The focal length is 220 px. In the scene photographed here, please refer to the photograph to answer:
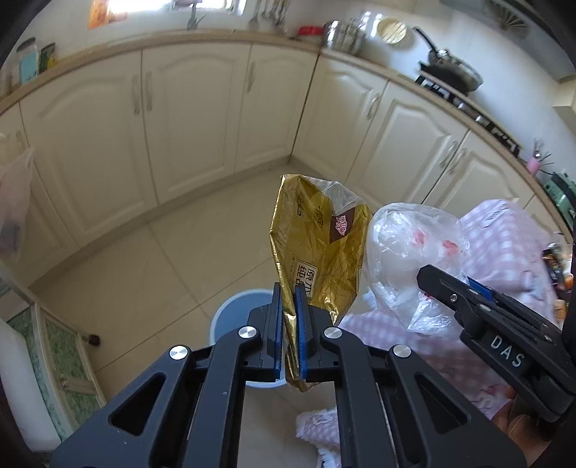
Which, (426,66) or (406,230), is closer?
(406,230)

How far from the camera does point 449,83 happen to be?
0.638 meters

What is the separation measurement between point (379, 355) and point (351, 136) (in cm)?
109.4

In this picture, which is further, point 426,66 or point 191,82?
point 426,66

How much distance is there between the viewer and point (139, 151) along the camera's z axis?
24.18 inches

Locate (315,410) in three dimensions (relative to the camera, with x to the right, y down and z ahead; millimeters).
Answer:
(89, 569, 551)

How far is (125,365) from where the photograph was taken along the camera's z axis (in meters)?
0.493

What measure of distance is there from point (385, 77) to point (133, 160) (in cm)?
104.8

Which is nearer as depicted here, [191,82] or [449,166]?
[191,82]

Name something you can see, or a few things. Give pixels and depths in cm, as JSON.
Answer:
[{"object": "gold foil snack wrapper", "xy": [317, 245], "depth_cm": 13.7}, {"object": "pale blue trash bin", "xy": [230, 317], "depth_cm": 51.5}, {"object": "tiled floor", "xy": [144, 274], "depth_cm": 72.1}]

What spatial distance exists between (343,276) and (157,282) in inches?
31.12

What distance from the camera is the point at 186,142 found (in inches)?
29.41

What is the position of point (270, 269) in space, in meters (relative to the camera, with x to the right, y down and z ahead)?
(-0.069, 0.137, 0.869)

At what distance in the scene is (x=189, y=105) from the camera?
63.9 cm

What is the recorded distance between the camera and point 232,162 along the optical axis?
40.15 inches

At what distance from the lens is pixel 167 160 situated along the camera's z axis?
73.3cm

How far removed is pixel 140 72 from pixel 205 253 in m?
0.713

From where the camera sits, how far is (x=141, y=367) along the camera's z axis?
0.513 metres
